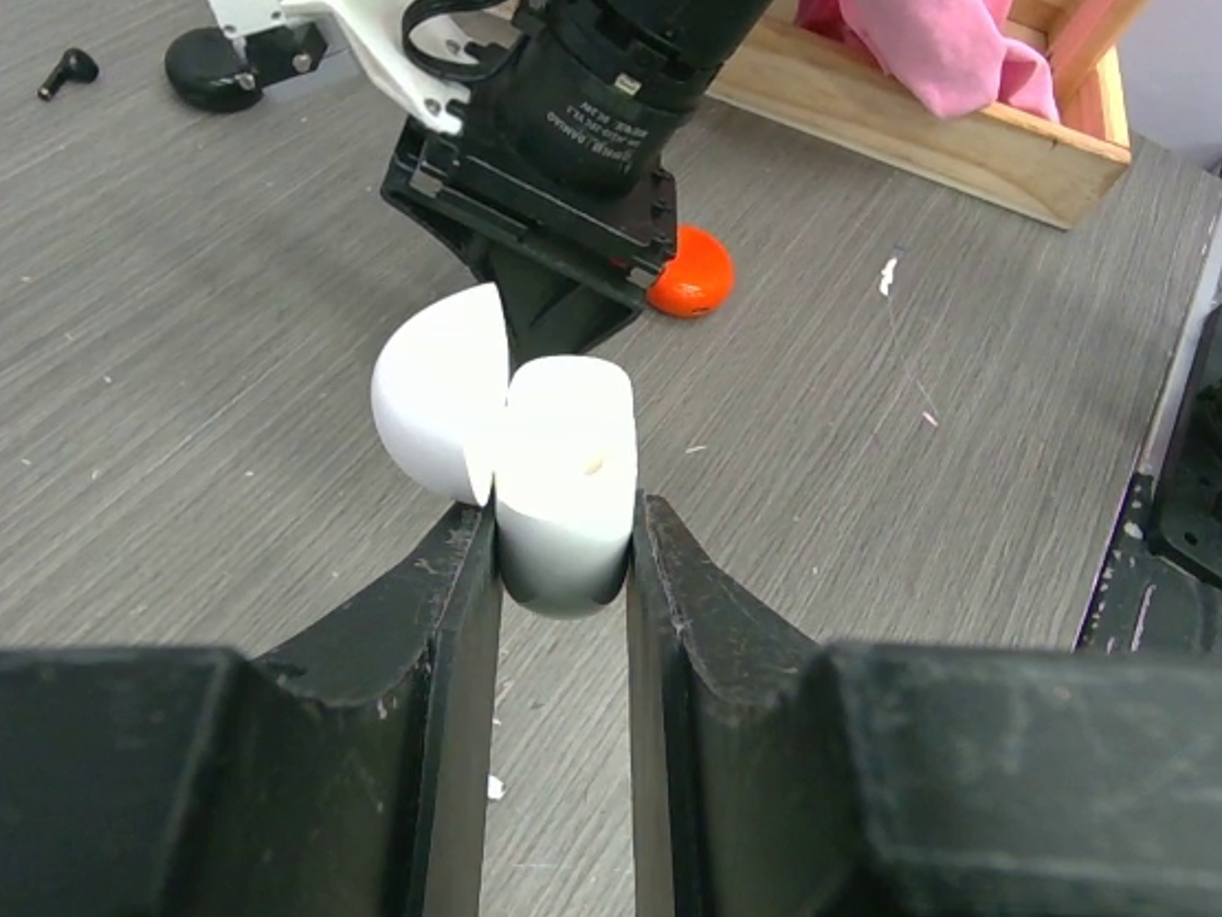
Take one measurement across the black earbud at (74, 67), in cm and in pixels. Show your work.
Physical span ≈ 2.6 cm
Edges: (43, 81), (93, 59)
Apparent span = sqrt((93 - 43)^2 + (81 - 59)^2) = 55 px
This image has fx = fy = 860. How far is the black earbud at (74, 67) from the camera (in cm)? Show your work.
Depth = focal length * physical span / apparent span = 860 * 2.6 / 55 = 40.7 cm
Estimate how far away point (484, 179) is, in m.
0.267
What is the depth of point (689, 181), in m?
0.470
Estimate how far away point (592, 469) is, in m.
0.124
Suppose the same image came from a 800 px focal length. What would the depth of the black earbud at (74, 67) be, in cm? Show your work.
Depth = focal length * physical span / apparent span = 800 * 2.6 / 55 = 37.8 cm
